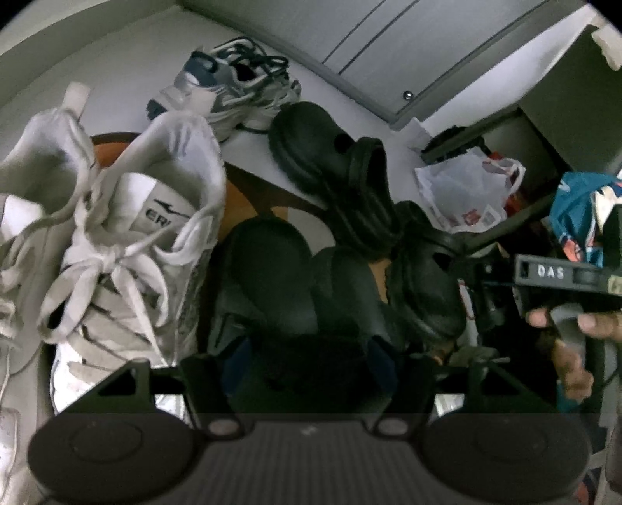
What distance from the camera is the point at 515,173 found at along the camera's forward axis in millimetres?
507

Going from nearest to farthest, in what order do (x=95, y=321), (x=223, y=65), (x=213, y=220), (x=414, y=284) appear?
(x=95, y=321) < (x=213, y=220) < (x=223, y=65) < (x=414, y=284)

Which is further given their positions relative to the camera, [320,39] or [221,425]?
[320,39]

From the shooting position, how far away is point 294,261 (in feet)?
0.856

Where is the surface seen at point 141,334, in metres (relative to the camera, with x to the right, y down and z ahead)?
(-0.087, 0.032, 0.130)

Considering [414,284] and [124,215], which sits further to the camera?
[414,284]

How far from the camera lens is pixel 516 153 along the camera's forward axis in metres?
0.704

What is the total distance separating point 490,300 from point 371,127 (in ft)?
1.650

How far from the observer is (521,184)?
31.60 inches

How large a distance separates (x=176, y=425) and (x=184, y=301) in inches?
4.42

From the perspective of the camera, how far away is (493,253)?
582 mm

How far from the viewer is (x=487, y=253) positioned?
59.7 cm

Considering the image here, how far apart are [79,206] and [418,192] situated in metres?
0.680

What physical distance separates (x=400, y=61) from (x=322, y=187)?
1.766ft

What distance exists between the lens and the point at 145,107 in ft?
0.908

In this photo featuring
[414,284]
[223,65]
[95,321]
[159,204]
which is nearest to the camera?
[95,321]

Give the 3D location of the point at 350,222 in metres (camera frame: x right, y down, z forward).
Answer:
(0.051, -0.063, 0.357)

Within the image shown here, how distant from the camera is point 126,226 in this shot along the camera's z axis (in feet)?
0.426

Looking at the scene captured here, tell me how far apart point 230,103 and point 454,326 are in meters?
0.387

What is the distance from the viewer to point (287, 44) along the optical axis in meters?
0.556

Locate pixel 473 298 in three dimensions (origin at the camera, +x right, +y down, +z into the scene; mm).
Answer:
(377, 57, 583)

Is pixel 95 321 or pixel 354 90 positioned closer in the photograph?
pixel 95 321

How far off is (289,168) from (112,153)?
0.219 m
